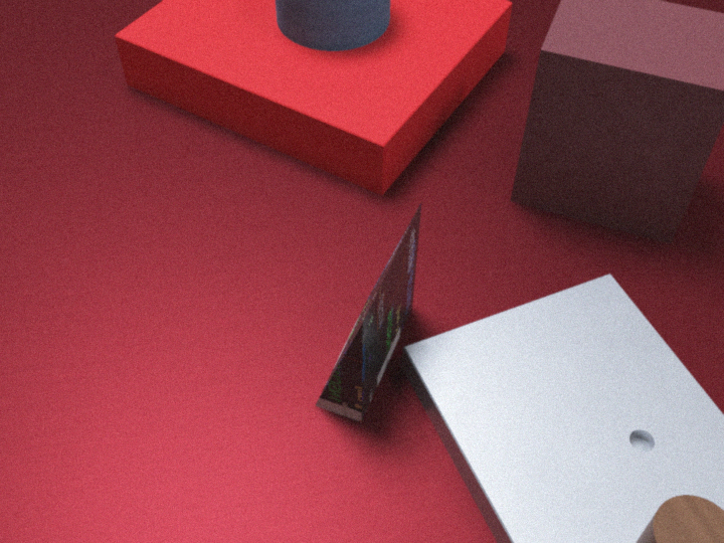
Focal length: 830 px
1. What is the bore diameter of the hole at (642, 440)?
~0.8 cm
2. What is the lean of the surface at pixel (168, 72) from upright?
~0°
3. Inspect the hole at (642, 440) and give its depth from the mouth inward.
~0.5 cm
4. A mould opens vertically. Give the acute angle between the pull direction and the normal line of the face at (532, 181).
~90°
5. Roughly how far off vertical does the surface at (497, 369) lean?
~90°
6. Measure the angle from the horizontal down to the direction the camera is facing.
~50°
